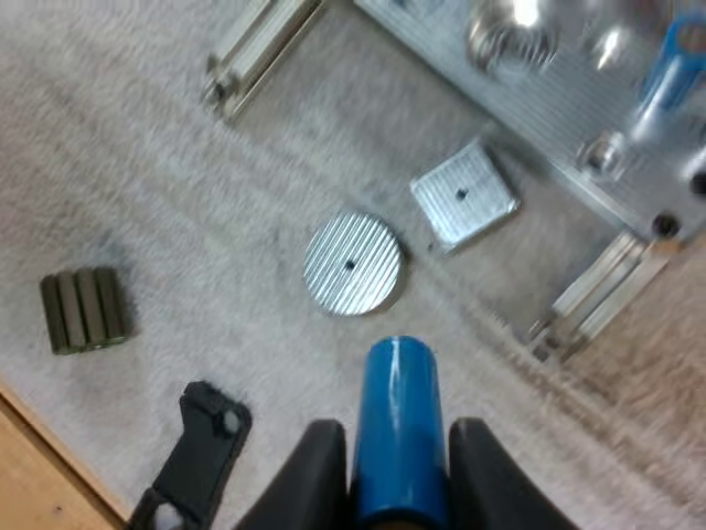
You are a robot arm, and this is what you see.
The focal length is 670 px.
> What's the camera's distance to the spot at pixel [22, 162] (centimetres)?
41.2 centimetres.
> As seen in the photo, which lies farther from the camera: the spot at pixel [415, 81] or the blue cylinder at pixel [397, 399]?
The spot at pixel [415, 81].
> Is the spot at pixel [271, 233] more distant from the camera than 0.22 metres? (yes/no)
Yes.
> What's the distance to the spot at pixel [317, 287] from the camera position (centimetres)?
33.5 centimetres.
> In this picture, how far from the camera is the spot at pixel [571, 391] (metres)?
0.330 metres.
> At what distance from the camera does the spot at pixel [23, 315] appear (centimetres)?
40.3 centimetres.
